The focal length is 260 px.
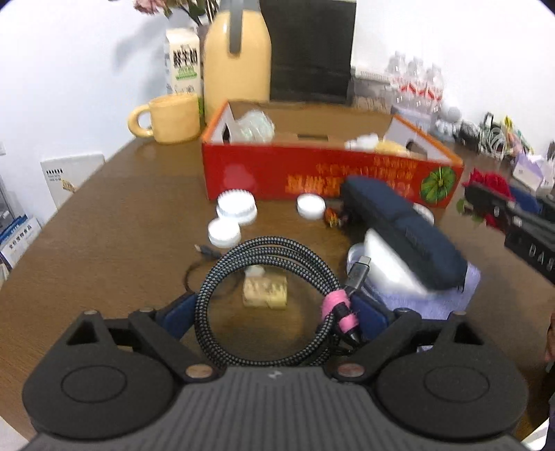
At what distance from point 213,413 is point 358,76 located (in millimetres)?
623

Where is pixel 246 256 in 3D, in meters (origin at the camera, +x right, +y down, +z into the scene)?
(-0.018, 0.015, 0.154)

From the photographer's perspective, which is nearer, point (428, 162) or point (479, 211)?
point (479, 211)

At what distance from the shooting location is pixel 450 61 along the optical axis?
53.5cm

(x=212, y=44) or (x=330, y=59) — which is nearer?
(x=212, y=44)

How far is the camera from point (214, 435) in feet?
0.12

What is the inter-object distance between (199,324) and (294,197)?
7.44 inches

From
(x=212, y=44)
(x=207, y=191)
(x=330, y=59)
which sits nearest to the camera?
(x=207, y=191)

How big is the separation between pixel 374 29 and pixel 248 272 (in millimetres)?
739

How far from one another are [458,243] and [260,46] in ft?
1.52

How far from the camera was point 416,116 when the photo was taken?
55.4 cm

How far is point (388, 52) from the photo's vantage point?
1.832 feet

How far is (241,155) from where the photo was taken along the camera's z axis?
24.7 centimetres

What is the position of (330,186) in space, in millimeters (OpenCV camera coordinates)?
(61, -50, 279)

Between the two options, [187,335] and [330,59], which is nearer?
[187,335]

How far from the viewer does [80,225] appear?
242mm

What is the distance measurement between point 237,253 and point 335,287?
0.06m

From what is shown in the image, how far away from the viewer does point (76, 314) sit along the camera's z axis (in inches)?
6.25

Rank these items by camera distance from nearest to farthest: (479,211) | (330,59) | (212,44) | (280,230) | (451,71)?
1. (479,211)
2. (280,230)
3. (212,44)
4. (330,59)
5. (451,71)

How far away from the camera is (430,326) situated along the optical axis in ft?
0.26

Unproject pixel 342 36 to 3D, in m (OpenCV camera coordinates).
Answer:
(0.155, -0.451, 0.460)

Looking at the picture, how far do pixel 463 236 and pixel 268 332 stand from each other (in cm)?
26.6

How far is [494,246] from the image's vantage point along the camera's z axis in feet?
0.83
